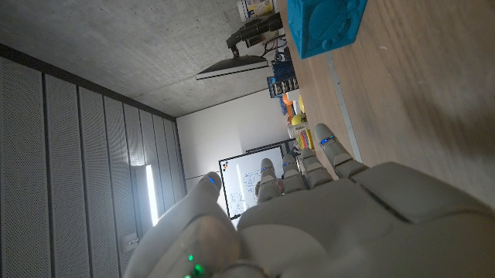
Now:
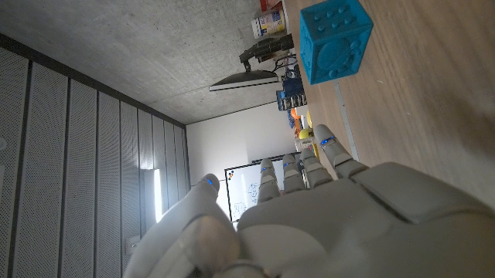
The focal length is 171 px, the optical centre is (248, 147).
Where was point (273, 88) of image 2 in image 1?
[264, 74]
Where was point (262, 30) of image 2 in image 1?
[249, 12]
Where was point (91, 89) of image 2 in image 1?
[70, 84]
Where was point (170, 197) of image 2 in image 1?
[165, 192]
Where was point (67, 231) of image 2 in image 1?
[58, 234]
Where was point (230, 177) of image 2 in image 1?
[225, 168]
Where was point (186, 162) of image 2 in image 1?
[178, 156]
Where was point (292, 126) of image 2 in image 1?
[285, 113]
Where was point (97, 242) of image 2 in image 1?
[91, 243]
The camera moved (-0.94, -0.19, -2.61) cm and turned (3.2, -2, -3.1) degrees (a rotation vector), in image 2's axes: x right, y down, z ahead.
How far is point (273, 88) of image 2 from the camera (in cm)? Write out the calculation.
Same point in image 1: (264, 74)
Lens distortion: small, but non-square pixels can throw off triangulation
Estimated depth ≈ 210.4 cm
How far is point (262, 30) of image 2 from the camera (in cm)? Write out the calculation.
Same point in image 1: (249, 12)
Lens distortion: small, but non-square pixels can throw off triangulation
Estimated depth ≈ 115.3 cm
